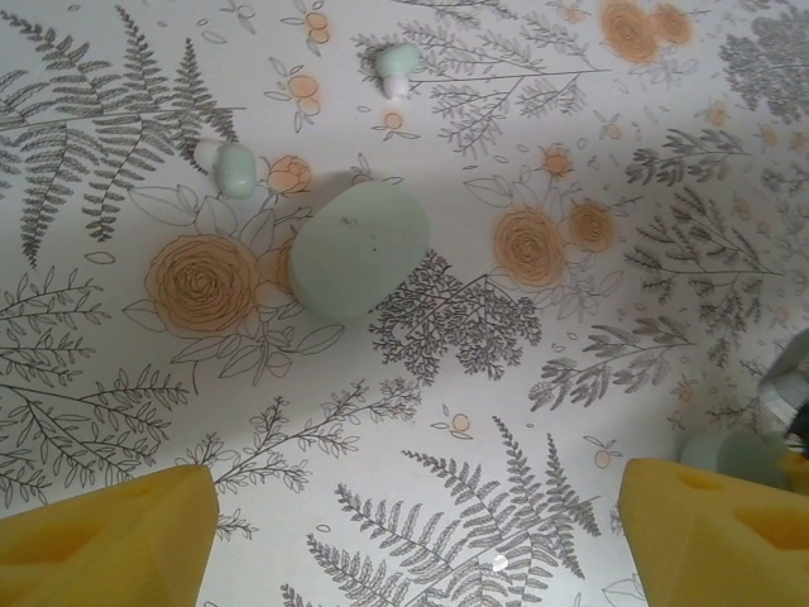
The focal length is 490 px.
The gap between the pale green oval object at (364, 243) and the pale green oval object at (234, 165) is 0.030 meters.
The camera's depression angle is 67°.
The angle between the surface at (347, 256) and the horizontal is 8°.
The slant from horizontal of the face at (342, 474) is 0°.
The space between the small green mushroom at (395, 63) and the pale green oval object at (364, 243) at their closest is 0.060 meters.
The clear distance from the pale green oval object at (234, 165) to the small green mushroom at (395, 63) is 0.073 meters.
